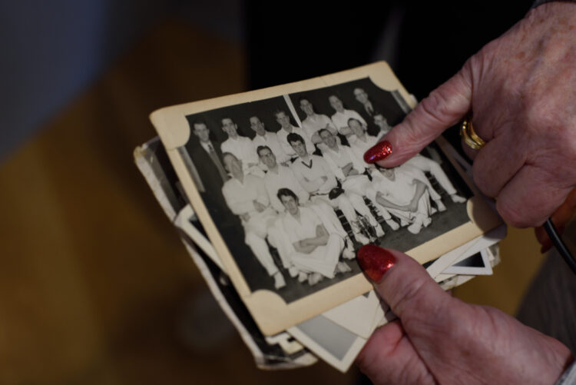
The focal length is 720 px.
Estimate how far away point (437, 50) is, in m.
0.482
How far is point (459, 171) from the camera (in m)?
0.392
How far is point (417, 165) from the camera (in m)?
0.387
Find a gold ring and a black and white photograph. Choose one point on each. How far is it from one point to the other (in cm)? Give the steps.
Gold ring: at (471, 134), depth ≈ 38.4 cm
Black and white photograph: at (313, 188), depth ≈ 35.6 cm
Gap across the image ≈ 9.0 cm
Depth gap = 38.4 - 35.6 = 2.8 cm
Straight-line distance = sqrt(gap across the image^2 + depth gap^2) = sqrt(9.0^2 + 2.8^2) = 9.4 cm
